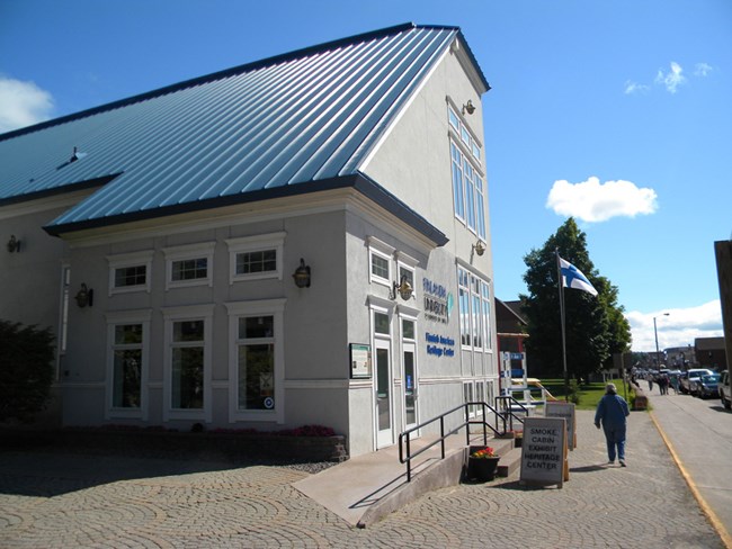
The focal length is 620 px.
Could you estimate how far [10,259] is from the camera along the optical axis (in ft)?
58.4

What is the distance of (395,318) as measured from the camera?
14.0m

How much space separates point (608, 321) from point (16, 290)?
42307 mm

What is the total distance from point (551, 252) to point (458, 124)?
32166 millimetres

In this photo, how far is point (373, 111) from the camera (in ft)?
48.8

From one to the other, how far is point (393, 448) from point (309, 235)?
471 centimetres

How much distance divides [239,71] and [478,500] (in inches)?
879

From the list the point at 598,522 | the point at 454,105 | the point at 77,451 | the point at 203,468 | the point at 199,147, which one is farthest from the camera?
the point at 454,105

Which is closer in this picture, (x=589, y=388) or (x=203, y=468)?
(x=203, y=468)

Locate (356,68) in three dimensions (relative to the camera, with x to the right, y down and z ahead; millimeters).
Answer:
(-302, -6524, 19438)

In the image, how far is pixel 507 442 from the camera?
1388cm

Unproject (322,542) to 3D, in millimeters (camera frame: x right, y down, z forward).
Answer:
(-477, 2955, 6773)

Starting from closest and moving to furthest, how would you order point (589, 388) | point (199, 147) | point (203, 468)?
point (203, 468) → point (199, 147) → point (589, 388)

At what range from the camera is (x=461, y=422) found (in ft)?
60.0

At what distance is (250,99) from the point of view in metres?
20.0

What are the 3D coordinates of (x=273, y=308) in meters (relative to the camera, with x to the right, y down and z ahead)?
(-1.88, 0.69, 12.43)

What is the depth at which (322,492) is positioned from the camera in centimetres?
876

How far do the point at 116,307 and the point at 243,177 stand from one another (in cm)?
446

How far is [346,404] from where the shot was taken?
37.6 ft

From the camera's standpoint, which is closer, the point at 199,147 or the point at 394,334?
the point at 394,334

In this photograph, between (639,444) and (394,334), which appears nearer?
(394,334)

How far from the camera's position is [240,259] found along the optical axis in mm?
13055

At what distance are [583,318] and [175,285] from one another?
1570 inches
